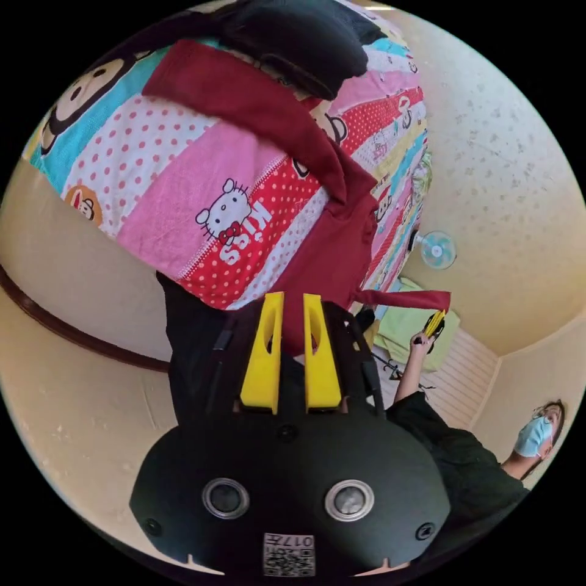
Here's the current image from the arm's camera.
The distance from the camera to the surface at [361, 182] is thirty-four centimetres.
The distance from the camera to the red thermal shirt at [318, 245] is thirty-nine centimetres.
The distance from the camera to the cartoon-print bedsheet at [201, 183] is seventeen centimetres.
The distance from the camera to the surface at [194, 254] is twenty-one centimetres.
The distance from the camera to the surface at [238, 299] is thirty-one centimetres.
